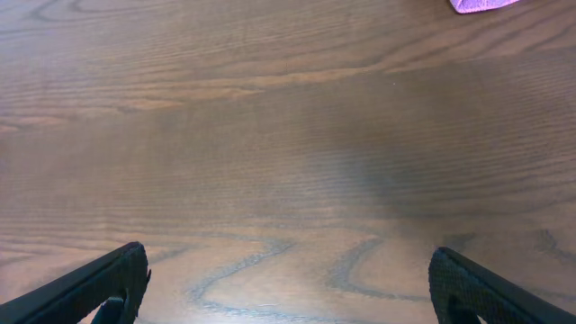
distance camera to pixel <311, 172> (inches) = 11.9
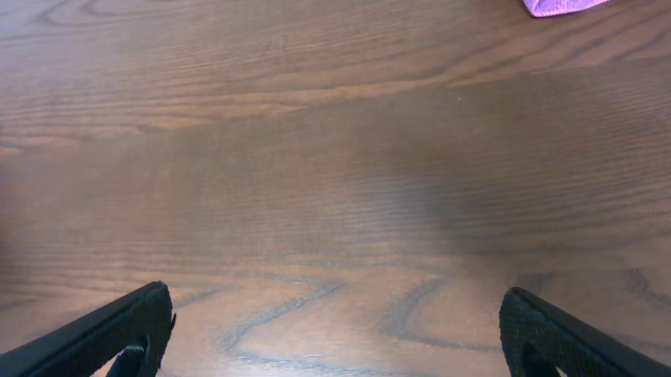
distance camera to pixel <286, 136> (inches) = 13.6
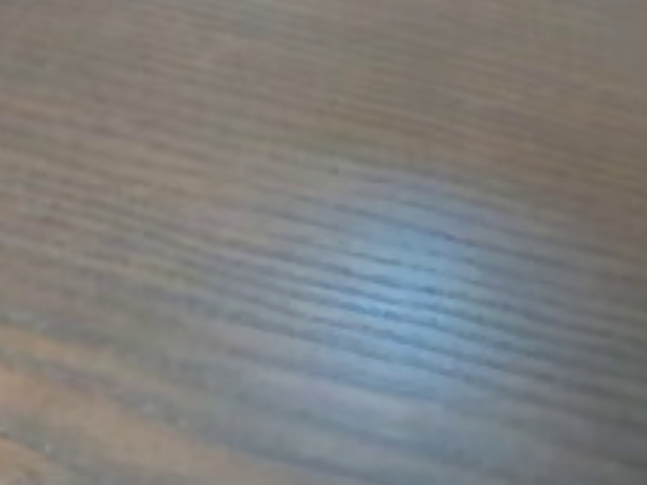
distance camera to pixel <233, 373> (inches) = 8.1
